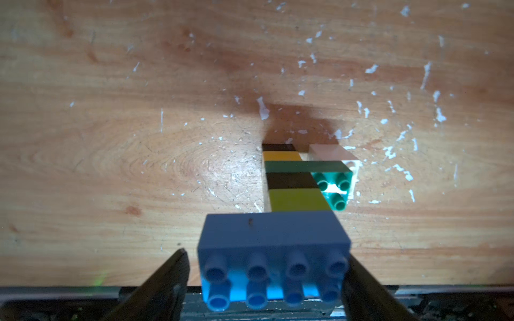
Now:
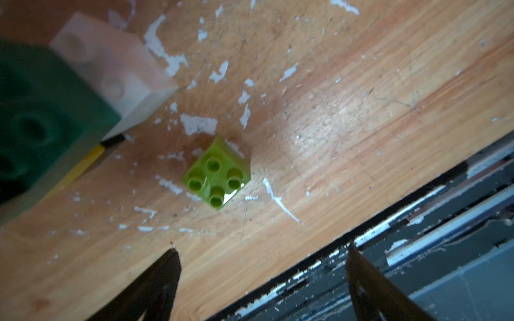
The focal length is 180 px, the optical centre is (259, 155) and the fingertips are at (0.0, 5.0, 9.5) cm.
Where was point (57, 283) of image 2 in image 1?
[161, 207]
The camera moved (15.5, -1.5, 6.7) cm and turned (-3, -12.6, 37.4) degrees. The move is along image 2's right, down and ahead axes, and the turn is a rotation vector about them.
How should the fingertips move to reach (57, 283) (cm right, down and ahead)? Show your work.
Match in image 1: (161, 207)
Lens distortion: small
Corrected for the turn = (161, 207) rotated by (3, 12.6, -37.4) degrees = (249, 227)
Disparity in x = 249 − 57 = 192 px
Pixels from centre = 249 − 259 = -10 px
Depth = (focal length × move right − pixels from centre × move ahead) ÷ disparity = (180 × 15.5 − (-10) × 6.7) ÷ 192 = (2790 − (-67)) ÷ 192 = 2857 ÷ 192 = 14.9 cm
Right of the camera ≈ -16.8 cm
Down from the camera ≈ 9.9 cm
Offset = (right, down, depth) − fingertips = (-16.8, 9.9, 14.9) − (0.0, 5.0, 9.5) = (-16.8, 4.9, 5.4) cm
Between the fingers? no
